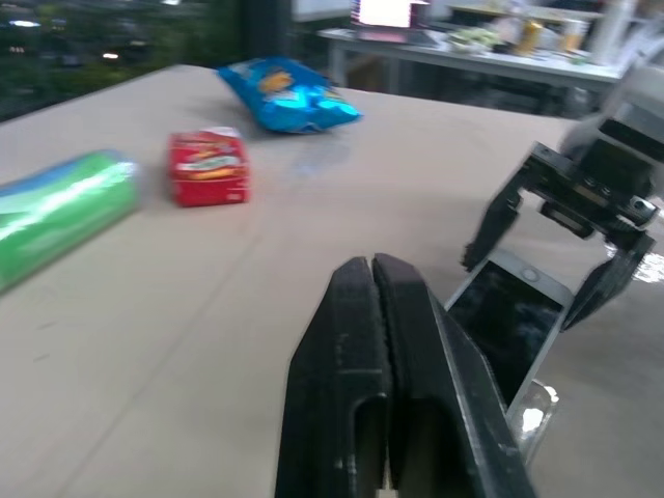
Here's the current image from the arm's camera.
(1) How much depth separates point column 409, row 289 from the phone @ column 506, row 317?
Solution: 0.142 m
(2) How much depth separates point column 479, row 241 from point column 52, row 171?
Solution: 0.044 m
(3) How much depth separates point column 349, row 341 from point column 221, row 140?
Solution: 0.330 m
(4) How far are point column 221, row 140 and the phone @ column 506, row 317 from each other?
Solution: 0.302 m
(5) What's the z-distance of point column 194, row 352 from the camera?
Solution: 0.229 m
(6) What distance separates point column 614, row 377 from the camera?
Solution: 0.230 m
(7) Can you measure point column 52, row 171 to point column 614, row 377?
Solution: 0.386 m
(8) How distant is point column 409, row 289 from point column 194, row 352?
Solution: 0.186 m
